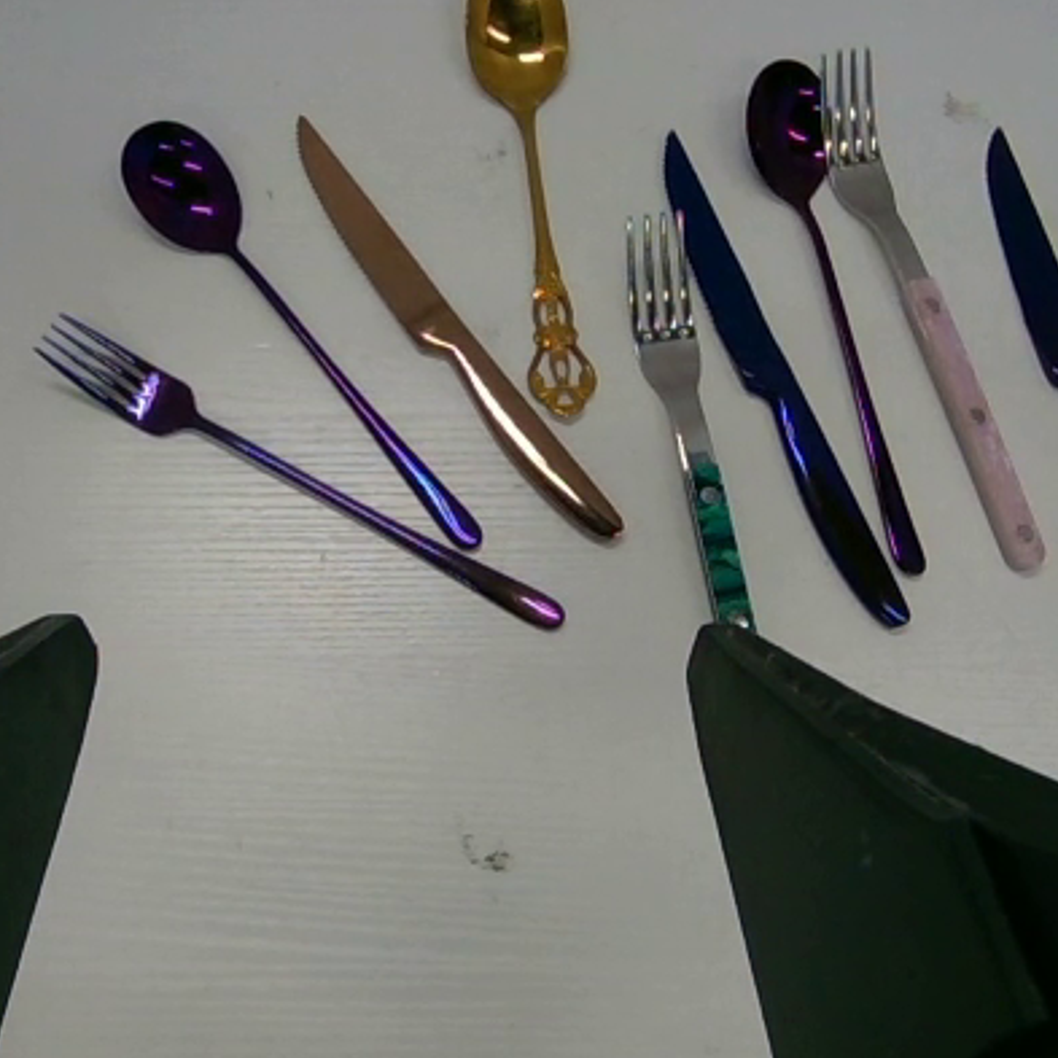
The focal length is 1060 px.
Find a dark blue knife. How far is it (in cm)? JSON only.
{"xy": [736, 310], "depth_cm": 40.1}
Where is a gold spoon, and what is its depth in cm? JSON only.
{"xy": [512, 28], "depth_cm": 41.9}
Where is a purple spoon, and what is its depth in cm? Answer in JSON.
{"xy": [179, 181], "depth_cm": 40.0}
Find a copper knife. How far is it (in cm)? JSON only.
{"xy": [405, 289], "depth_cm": 40.5}
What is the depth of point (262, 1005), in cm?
33.4
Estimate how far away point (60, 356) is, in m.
0.399
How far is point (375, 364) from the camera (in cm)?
39.9
